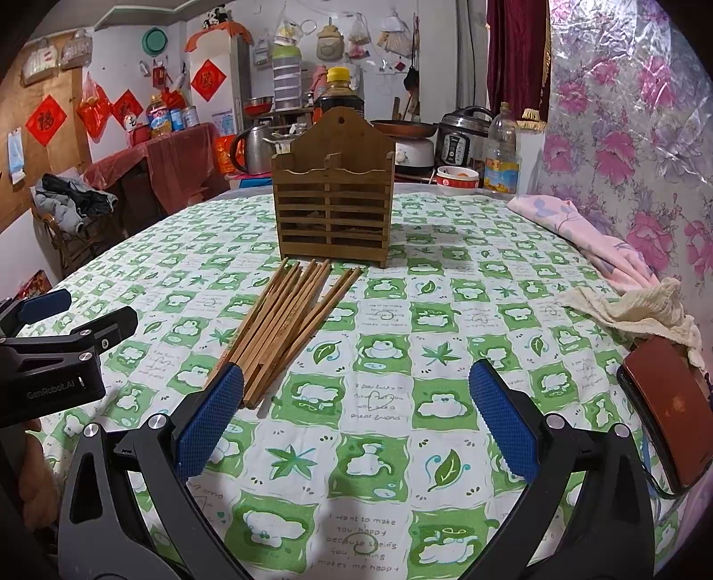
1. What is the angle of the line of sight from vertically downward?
approximately 57 degrees
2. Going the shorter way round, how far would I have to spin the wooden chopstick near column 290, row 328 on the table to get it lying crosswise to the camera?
approximately 69 degrees
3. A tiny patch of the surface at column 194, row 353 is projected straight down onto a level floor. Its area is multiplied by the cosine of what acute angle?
approximately 0 degrees
